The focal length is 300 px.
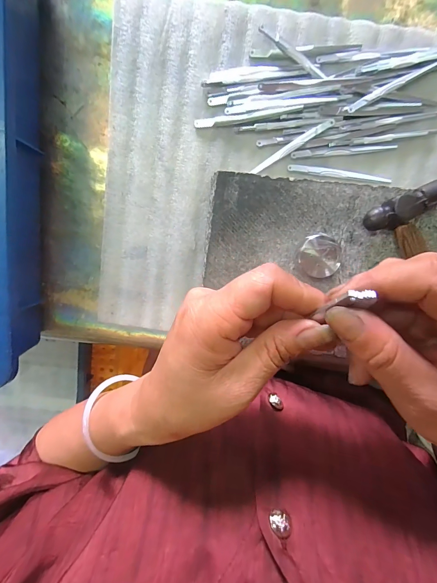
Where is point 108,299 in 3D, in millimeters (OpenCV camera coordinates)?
(-119, 8, 324)

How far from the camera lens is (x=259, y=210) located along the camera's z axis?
9.92 inches

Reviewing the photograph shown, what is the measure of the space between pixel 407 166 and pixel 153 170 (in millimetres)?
254

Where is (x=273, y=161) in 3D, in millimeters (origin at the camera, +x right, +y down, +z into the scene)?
(54, -130, 296)

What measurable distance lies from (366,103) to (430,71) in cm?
6.9

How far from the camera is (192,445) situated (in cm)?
21.4

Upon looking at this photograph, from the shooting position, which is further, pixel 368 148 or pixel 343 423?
pixel 368 148

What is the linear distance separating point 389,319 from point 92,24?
0.369 metres

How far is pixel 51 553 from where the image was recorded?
0.562 feet

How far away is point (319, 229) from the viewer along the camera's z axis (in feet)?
0.830

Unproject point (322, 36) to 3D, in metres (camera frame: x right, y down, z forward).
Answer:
(0.098, -0.239, 0.279)

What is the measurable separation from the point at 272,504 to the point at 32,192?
326 millimetres

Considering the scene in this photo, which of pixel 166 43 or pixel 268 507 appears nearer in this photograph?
pixel 268 507

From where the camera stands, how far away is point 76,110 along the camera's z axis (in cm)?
29.9

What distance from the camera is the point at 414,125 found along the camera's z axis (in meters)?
0.291

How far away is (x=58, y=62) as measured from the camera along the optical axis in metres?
0.291

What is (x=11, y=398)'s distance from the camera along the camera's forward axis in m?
0.654

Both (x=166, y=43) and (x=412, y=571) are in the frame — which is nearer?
(x=412, y=571)

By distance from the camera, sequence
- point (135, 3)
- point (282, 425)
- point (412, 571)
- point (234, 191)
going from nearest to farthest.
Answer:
point (412, 571), point (282, 425), point (234, 191), point (135, 3)

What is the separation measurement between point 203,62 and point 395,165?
21.3cm

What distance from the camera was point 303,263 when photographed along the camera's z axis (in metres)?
0.240

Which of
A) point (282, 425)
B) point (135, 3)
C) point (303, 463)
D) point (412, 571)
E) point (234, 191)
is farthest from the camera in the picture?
point (135, 3)
